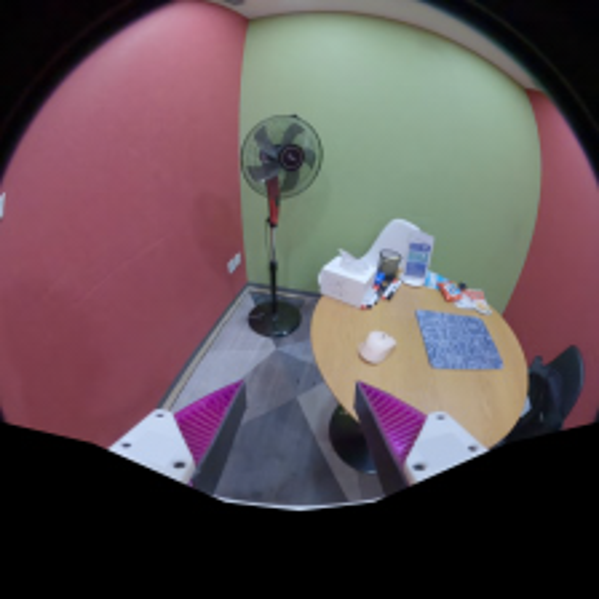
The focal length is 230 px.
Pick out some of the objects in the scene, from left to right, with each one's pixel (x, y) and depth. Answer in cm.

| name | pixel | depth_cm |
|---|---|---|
| black standing fan | [282, 156] | 91.2 |
| white tissue box | [338, 282] | 71.2 |
| marker pen | [367, 300] | 71.9 |
| black mesh pen holder | [389, 260] | 79.7 |
| white chair | [397, 233] | 126.1 |
| snack packet | [447, 290] | 77.1 |
| blue mouse pad | [450, 340] | 58.4 |
| snack packet | [474, 295] | 77.8 |

